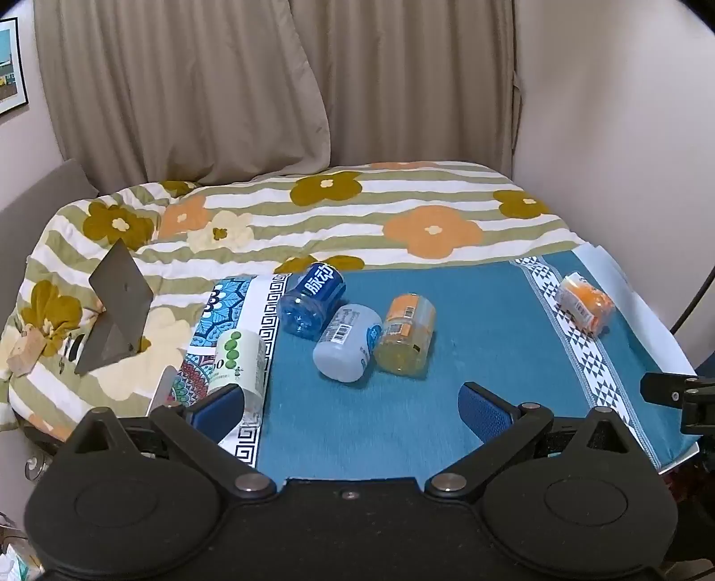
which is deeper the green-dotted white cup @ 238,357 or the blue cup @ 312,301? the blue cup
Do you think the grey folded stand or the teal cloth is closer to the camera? the teal cloth
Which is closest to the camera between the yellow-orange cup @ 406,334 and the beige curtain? the yellow-orange cup
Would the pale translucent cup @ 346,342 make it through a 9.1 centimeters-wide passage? yes
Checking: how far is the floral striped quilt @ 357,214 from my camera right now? 104.0 centimeters
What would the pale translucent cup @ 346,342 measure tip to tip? 9.4 centimeters
